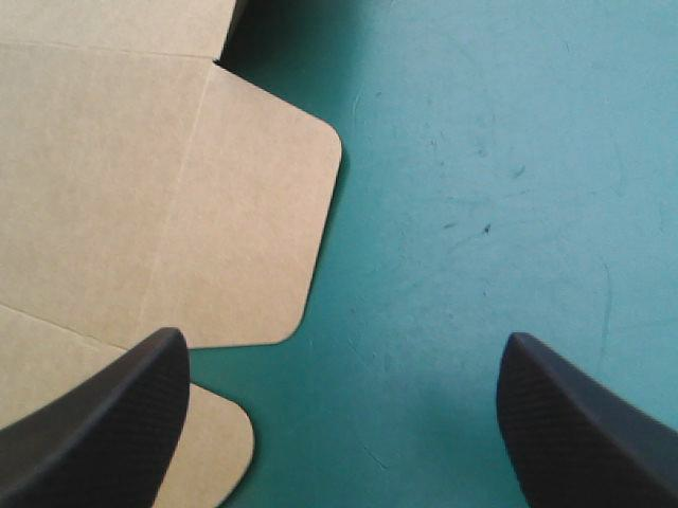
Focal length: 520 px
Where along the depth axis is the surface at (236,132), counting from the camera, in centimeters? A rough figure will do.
32 cm

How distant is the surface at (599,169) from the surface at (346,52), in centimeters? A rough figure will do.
16 cm

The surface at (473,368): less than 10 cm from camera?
No

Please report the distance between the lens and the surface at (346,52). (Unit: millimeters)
317 mm

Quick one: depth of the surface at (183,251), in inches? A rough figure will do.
12 in

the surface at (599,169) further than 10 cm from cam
Yes

